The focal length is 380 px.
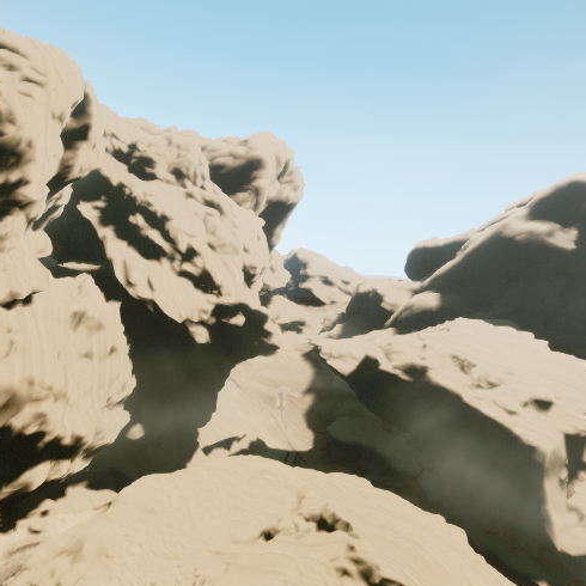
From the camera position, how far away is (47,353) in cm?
2804

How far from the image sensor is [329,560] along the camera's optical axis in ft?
55.1

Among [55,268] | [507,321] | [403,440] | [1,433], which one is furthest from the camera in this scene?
[507,321]

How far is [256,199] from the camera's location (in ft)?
246

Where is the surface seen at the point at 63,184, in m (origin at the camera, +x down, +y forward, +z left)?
(-10.49, 35.95, 22.18)

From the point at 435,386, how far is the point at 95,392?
36.8m

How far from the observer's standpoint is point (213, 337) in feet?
150

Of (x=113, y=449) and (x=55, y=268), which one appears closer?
(x=113, y=449)

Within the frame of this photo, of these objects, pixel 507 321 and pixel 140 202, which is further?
pixel 507 321

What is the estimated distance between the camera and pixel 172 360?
44734mm

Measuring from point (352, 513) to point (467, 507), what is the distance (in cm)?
2746

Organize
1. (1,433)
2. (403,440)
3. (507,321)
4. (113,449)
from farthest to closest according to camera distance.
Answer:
(507,321) → (403,440) → (113,449) → (1,433)

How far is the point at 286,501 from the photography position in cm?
2406

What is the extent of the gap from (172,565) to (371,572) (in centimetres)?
1057

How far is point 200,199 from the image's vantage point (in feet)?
185

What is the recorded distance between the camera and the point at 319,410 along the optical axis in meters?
69.0

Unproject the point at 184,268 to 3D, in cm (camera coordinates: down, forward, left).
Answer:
(-319, 4853, 1397)

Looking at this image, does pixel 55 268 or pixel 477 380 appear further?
pixel 55 268

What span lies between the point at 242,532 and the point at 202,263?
3408 centimetres

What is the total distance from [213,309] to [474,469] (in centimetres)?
3300

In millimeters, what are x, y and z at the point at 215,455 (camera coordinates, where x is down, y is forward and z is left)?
(21621, 51183, 10423)

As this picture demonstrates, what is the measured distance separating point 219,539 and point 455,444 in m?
30.6

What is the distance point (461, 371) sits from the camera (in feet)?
157
